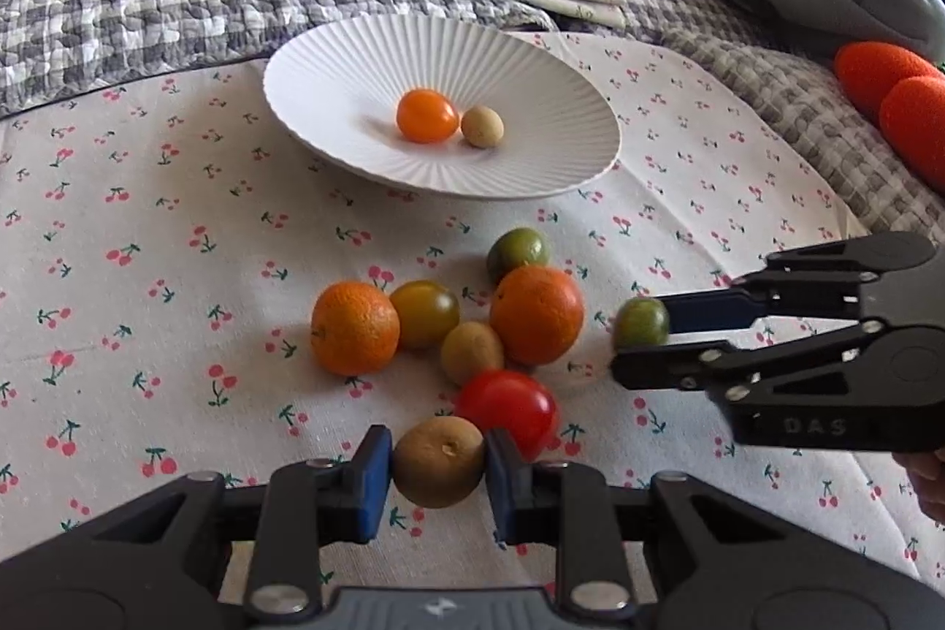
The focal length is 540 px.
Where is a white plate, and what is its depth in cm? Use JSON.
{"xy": [329, 61], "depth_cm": 32.2}
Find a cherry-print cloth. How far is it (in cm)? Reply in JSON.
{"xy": [81, 288], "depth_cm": 21.7}
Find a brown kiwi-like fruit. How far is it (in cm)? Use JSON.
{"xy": [437, 461], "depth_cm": 13.2}
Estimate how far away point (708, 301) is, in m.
0.22
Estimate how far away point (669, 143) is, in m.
0.39
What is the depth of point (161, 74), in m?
0.33
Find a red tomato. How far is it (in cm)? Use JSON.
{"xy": [507, 407], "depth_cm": 18.9}
